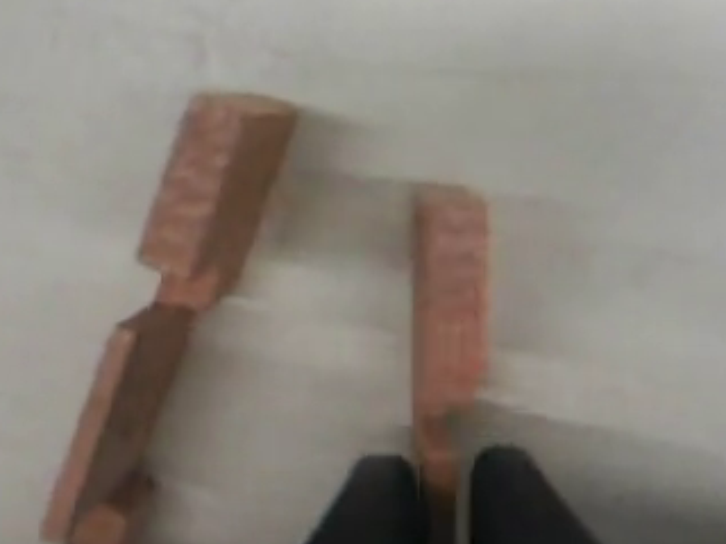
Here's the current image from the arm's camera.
For this image, is pixel (643,309) less than 0.064 m away from the camera?
A: Yes B: No
B
camera distance: pixel (189,121) less than pixel (141,62)?
A: Yes B: No
A
Find the depth of pixel (699,175).
A: 0.252 m B: 0.360 m C: 0.124 m D: 0.177 m
C
Of the two, pixel (94,189) and pixel (393,513), which is closest to the camera?
A: pixel (94,189) B: pixel (393,513)
B
I want to know how far pixel (699,175) is from pixel (94,189).
A: 0.141 m B: 0.071 m
B
From the camera, how far is pixel (275,511)?
A: 0.069 m B: 0.560 m C: 0.278 m D: 0.138 m
D
Please compute the straight-line distance between pixel (393,513) and pixel (189,121).
A: 0.179 m B: 0.041 m C: 0.086 m D: 0.020 m
B
